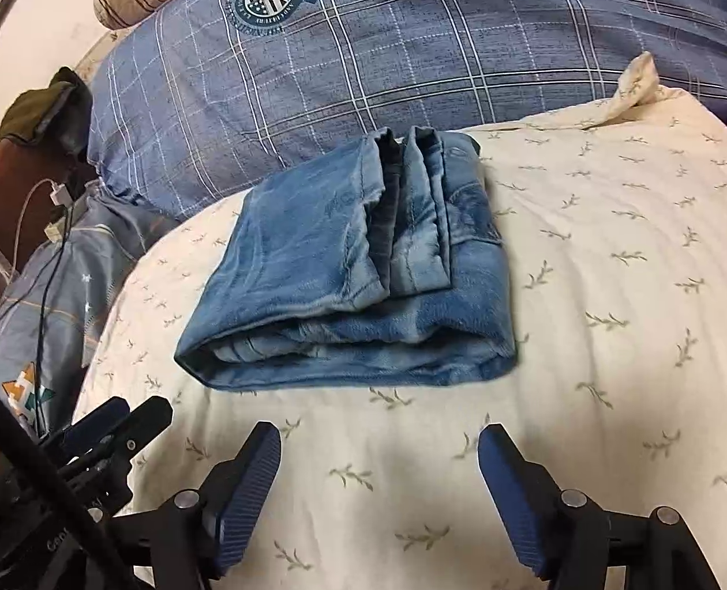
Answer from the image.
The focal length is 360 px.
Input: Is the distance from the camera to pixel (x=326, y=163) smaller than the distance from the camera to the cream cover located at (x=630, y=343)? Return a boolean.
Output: False
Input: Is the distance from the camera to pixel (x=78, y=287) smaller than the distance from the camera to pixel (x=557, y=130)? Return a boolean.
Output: False
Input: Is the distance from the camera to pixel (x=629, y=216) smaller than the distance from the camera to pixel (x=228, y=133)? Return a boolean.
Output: True
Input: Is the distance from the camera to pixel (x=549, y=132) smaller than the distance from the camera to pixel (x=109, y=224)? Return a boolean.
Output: True
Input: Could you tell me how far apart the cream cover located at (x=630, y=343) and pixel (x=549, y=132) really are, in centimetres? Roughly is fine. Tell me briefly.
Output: ~29 cm
